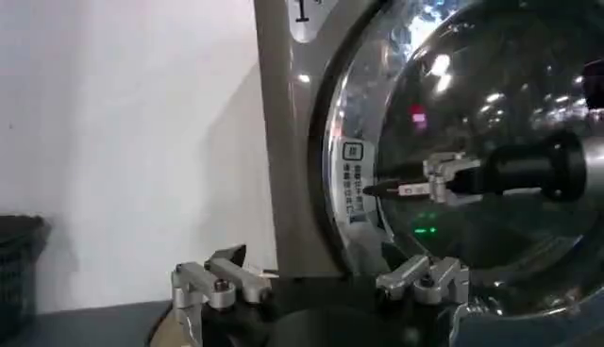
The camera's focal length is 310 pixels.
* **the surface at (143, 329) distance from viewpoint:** 1.15 m
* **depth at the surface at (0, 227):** 1.14 m
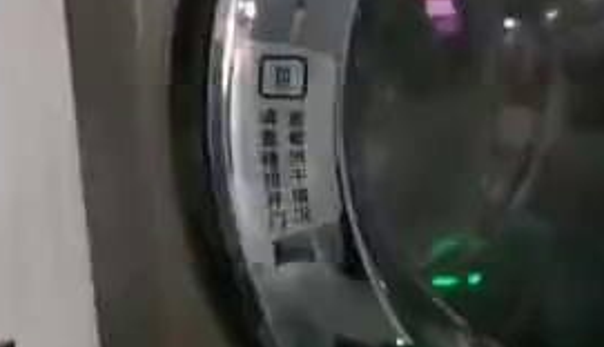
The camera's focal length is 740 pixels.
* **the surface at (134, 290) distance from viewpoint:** 0.48 m
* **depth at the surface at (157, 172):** 0.47 m
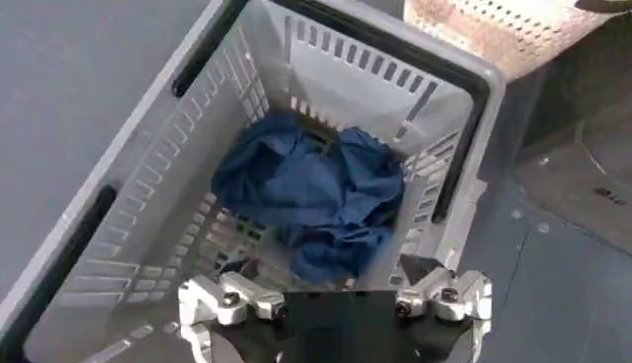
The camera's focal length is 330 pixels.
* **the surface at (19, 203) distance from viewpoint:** 0.50 m
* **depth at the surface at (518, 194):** 0.54 m
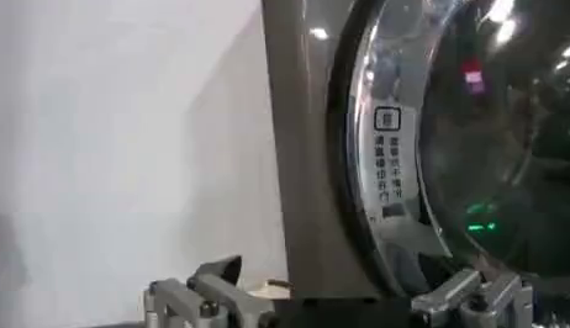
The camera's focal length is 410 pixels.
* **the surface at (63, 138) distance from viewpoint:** 1.30 m
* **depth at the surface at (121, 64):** 1.28 m
